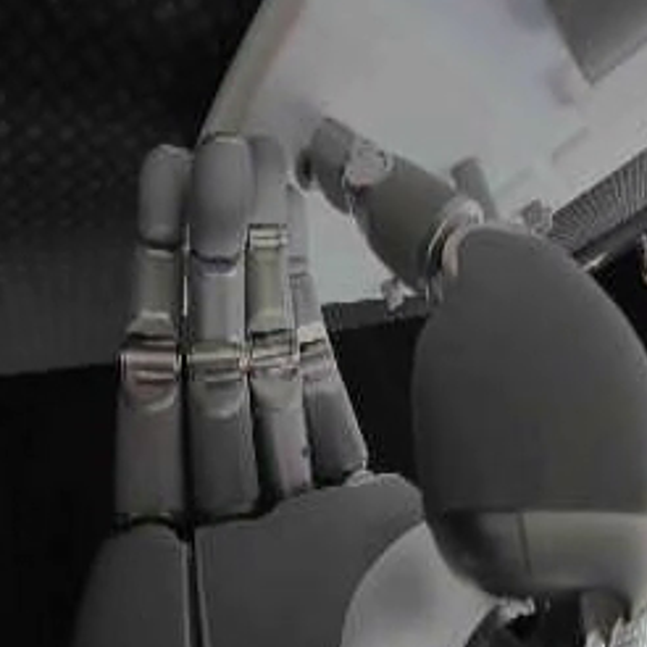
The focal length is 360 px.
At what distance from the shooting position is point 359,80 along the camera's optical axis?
0.346ft

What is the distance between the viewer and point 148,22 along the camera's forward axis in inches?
3.21

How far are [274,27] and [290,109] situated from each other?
24mm

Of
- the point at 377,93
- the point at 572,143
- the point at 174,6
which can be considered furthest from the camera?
the point at 572,143

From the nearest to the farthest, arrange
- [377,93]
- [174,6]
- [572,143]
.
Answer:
1. [174,6]
2. [377,93]
3. [572,143]

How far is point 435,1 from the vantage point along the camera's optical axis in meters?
0.088

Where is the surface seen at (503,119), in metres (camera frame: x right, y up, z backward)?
(0.090, 0.082, -0.151)

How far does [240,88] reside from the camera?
10.0 centimetres

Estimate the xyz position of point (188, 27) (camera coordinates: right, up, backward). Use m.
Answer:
(-0.043, 0.069, -0.088)

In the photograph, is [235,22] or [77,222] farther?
[77,222]

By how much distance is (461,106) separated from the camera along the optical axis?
0.132 meters

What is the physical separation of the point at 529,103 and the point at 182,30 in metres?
0.162

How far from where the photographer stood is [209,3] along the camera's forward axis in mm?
83

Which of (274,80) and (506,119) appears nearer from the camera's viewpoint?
(274,80)

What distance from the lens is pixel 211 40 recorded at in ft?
0.308

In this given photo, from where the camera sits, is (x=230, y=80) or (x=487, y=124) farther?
(x=487, y=124)

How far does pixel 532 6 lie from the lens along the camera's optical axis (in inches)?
3.74

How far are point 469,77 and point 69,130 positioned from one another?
15.3cm

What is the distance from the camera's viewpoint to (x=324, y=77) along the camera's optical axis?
100mm

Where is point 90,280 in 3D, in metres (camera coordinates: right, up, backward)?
(-0.135, 0.017, -0.183)

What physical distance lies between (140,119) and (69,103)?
0.026 meters

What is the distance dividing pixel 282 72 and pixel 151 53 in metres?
0.043

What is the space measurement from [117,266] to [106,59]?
0.113m
